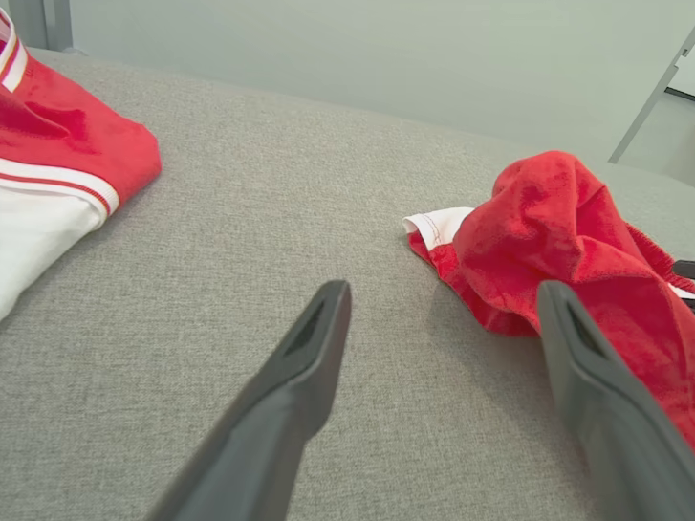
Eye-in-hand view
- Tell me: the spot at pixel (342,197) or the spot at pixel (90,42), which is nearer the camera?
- the spot at pixel (342,197)
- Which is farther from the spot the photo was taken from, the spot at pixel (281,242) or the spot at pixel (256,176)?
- the spot at pixel (256,176)
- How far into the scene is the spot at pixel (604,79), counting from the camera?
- 29.9 in
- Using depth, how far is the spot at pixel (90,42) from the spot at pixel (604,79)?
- 30.7 in
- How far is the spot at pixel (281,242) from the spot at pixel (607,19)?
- 28.3 in
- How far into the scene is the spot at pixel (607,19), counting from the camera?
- 27.3 in
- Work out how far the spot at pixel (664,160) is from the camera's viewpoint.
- 75.3 in
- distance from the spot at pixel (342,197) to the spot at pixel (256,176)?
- 2.2 in
